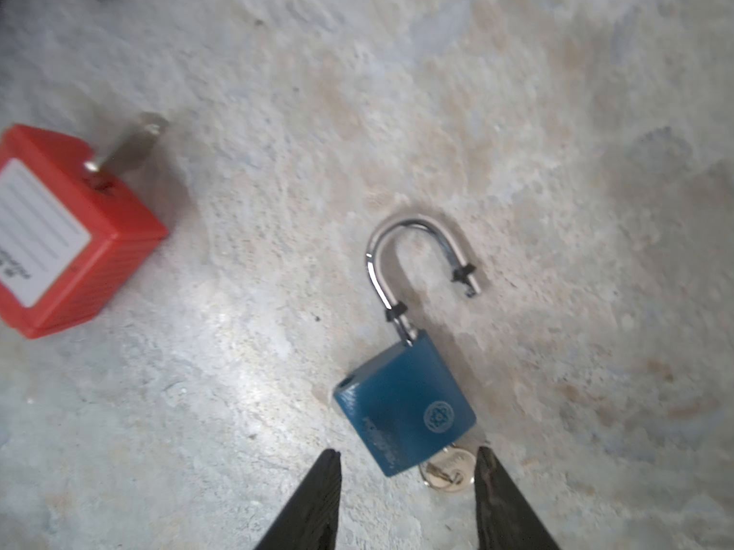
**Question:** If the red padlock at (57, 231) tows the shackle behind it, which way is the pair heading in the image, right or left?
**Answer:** Left

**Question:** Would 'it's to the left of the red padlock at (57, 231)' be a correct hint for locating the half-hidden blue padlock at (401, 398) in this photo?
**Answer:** No

